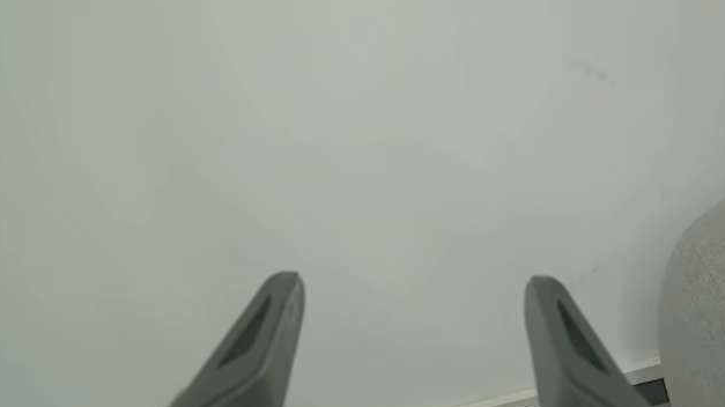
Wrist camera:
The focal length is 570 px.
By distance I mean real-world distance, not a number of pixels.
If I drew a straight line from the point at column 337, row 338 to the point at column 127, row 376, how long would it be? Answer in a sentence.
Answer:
It's about 31.2 centimeters.
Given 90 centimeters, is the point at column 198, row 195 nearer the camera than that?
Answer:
Yes
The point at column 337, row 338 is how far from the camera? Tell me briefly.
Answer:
Approximately 70.9 centimeters.
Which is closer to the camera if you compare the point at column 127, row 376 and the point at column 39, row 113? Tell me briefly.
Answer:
the point at column 39, row 113
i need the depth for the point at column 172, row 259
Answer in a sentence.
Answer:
The camera is 69.8 centimeters from the point at column 172, row 259.
